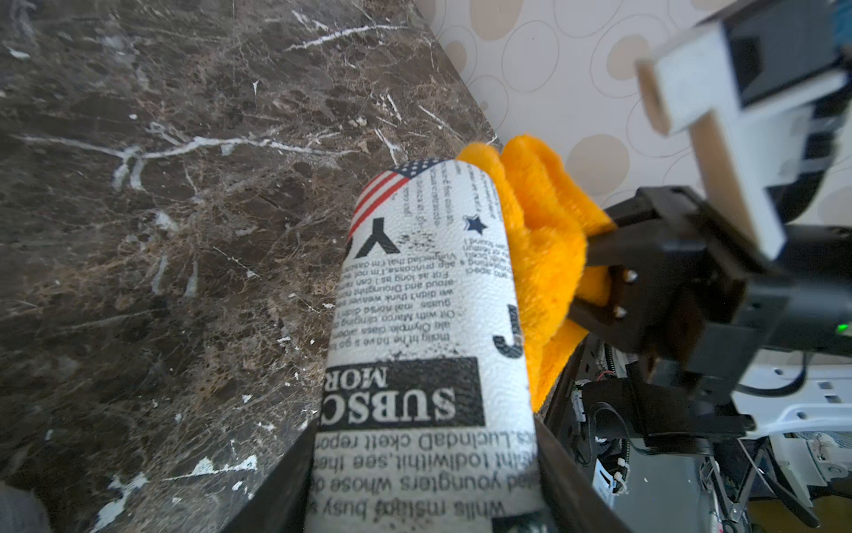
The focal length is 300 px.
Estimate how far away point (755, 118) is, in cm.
10.7
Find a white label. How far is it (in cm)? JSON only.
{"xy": [427, 450], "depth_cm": 7.0}
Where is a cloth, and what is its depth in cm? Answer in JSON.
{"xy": [551, 215], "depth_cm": 14.1}
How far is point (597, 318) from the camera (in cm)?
16.5
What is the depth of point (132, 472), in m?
0.15
